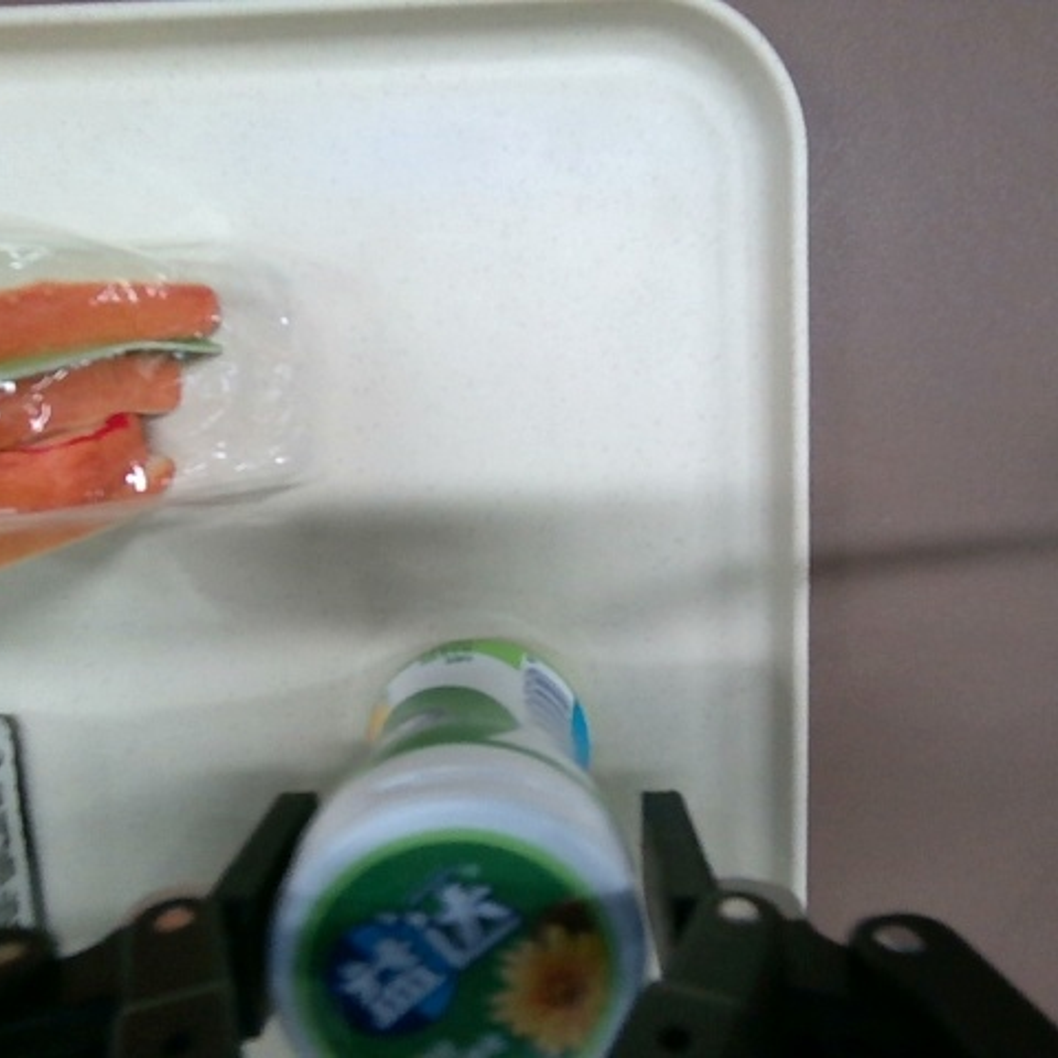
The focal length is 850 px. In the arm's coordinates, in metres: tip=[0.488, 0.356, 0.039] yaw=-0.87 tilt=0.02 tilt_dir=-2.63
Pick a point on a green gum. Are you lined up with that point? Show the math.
Green gum: pixel (463, 882)
Where the gripper would land: (485, 822)
Gap right in the image ≈ 0.000 m
Gap up in the image ≈ 0.011 m, after correcting for the viewing angle (in raw pixels, the point is below the landing spot)
Image right, in the arm's axes = (cos(yaw), sin(yaw)) = (cos(-0.87), sin(-0.87)) = (0.645, -0.764)
Image up, in the arm's axes = (-sin(yaw), cos(yaw)) = (0.764, 0.645)
Move = gap right × image right + gap up × image up = 0.000 × (0.645, -0.764) + 0.011 × (0.764, 0.645) = (0.008, 0.007) m
Goal = tip + move = (0.488, 0.356) + (0.008, 0.007) = (0.496, 0.363) m
Length of the move = √(0.008² + 0.007²) = 0.011 m
Lined up (within 0.02 m)? 0.011 < 0.02, so yes
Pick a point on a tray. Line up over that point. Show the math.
Tray: pixel (552, 287)
Where the gripper would land: (485, 822)
Gap right in the image ≈ 0.013 m
Gap up in the image ≈ 0.101 m
Image right, in the arm's axes = (cos(yaw), sin(yaw)) = (cos(-0.87), sin(-0.87)) = (0.645, -0.764)
Image up, in the arm's axes = (-sin(yaw), cos(yaw)) = (0.764, 0.645)
Move = gap right × image right + gap up × image up = 0.013 × (0.645, -0.764) + 0.101 × (0.764, 0.645) = (0.086, 0.055) m
Goal = tip + move = (0.488, 0.356) + (0.086, 0.055) = (0.574, 0.411) m
Length of the move = √(0.086² + 0.055²) = 0.102 m
Lined up already (within 0.02 m)? 0.102 ≥ 0.02, so no
